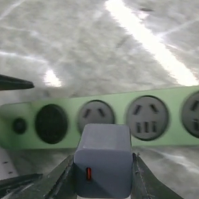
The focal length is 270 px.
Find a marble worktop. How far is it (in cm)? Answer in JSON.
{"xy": [197, 20], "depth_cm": 23.1}
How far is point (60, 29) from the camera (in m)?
0.278
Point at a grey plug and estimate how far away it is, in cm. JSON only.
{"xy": [103, 160], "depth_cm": 12.8}
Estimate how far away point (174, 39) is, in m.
0.238
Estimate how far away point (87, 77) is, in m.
0.267
